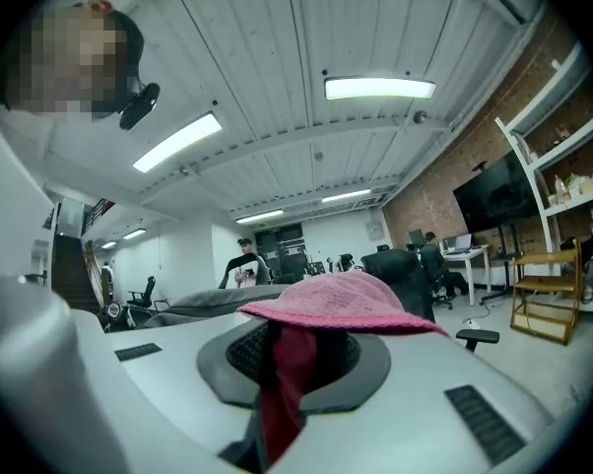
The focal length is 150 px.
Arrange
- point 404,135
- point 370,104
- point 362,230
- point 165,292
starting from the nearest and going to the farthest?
point 370,104, point 404,135, point 165,292, point 362,230

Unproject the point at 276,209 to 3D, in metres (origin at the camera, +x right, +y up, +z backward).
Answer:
(-0.507, 0.689, -3.675)

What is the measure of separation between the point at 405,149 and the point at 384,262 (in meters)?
3.126

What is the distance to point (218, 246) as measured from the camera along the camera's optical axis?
11.211ft

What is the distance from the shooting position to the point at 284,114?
1.532 m

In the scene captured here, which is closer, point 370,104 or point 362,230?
point 370,104

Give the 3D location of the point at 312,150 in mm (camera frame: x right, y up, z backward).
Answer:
(274, 1455, -2278)

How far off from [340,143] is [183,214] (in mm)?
4105

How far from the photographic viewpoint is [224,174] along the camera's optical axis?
7.993ft

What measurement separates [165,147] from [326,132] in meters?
1.924

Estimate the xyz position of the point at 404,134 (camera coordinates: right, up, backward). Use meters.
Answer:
(1.947, 1.820, -2.000)

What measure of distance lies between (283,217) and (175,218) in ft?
10.007

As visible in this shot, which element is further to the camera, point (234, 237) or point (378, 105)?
point (234, 237)

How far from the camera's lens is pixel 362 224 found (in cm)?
469.9

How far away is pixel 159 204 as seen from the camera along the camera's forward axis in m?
2.692

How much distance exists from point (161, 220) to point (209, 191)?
2233mm

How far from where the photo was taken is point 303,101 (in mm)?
1384

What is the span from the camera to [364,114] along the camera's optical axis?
162.7 centimetres

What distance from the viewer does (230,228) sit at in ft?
13.257

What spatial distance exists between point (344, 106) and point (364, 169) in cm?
190.7

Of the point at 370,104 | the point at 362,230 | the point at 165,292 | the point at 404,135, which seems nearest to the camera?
the point at 370,104

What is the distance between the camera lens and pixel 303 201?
3.836 m

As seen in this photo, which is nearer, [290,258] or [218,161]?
[218,161]
